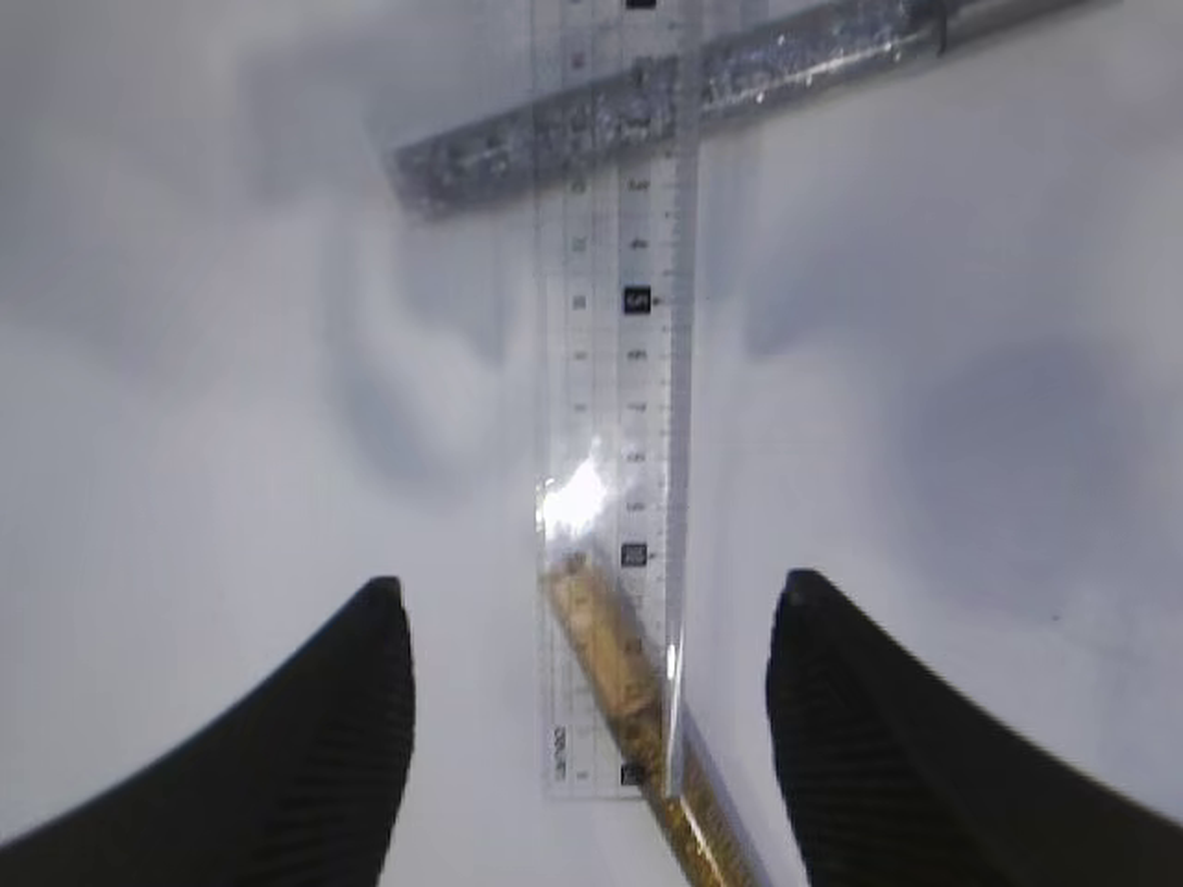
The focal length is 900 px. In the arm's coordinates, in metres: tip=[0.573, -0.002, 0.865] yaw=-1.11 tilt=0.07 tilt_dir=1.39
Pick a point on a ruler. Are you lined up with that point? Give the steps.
Ruler: pixel (614, 230)
Going straight down, the gripper lands at: (600, 404)
Error right in the image ≈ 0.003 m
Error up in the image ≈ 0.034 m
Image right, in the arm's axes = (cos(yaw), sin(yaw)) = (cos(-1.11), sin(-1.11)) = (0.445, -0.896)
Image up, in the arm's axes = (-sin(yaw), cos(yaw)) = (0.896, 0.445)
Move = error right × image right + error up × image up = 0.003 × (0.445, -0.896) + 0.034 × (0.896, 0.445) = (0.032, 0.012) m
Target = tip + move = (0.573, -0.002) + (0.032, 0.012) = (0.605, 0.010) m
Length of the move = √(0.032² + 0.012²) = 0.034 m
Lined up (within 0.02 m)? 0.034 ≥ 0.02, so no
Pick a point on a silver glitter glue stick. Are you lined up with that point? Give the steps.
Silver glitter glue stick: pixel (816, 50)
Going straight down, the gripper lands at: (600, 404)
Error right in the image ≈ 0.038 m
Error up in the image ≈ 0.067 m
Image right, in the arm's axes = (cos(yaw), sin(yaw)) = (cos(-1.11), sin(-1.11)) = (0.445, -0.896)
Image up, in the arm's axes = (-sin(yaw), cos(yaw)) = (0.896, 0.445)
Move = error right × image right + error up × image up = 0.038 × (0.445, -0.896) + 0.067 × (0.896, 0.445) = (0.077, -0.004) m
Target = tip + move = (0.573, -0.002) + (0.077, -0.004) = (0.650, -0.006) m
Length of the move = √(0.077² + (-0.004)²) = 0.077 m
Lined up (within 0.02 m)? 0.077 ≥ 0.02, so no
